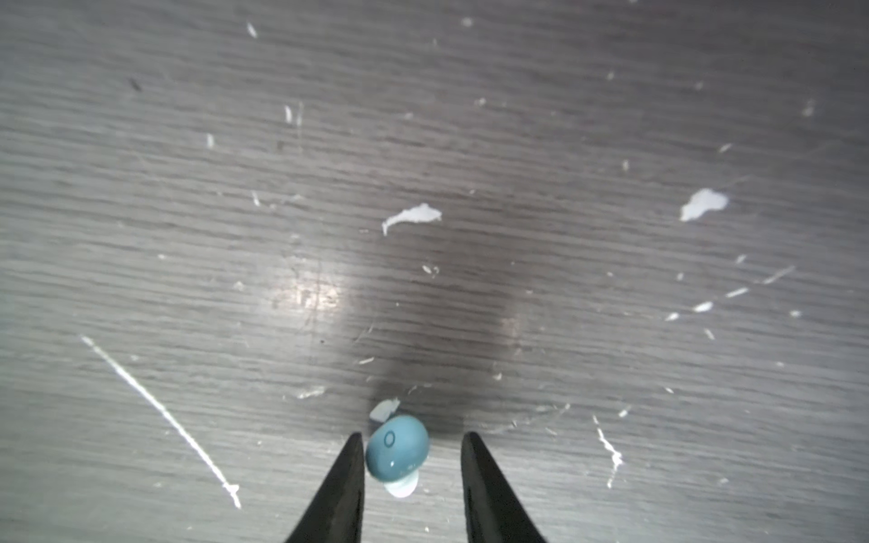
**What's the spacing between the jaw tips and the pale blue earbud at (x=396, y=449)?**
The straight-line distance between the gripper tips and the pale blue earbud at (x=396, y=449) is 0.010 meters.

